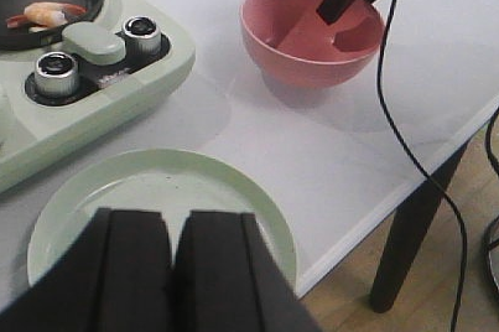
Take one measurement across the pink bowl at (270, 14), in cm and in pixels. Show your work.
Real span ≈ 13.5 cm
Edge pixels: (241, 6), (368, 60)
Span in the image = sqrt((368 - 241)^2 + (60 - 6)^2) = 138 px
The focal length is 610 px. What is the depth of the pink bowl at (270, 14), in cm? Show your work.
Depth = focal length * real span / span in the image = 610 * 13.5 / 138 = 59.7 cm
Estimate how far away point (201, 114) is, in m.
0.551
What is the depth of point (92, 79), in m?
0.480
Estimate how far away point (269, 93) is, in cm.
57.7
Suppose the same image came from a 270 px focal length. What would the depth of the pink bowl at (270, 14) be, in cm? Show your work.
Depth = focal length * real span / span in the image = 270 * 13.5 / 138 = 26.4 cm
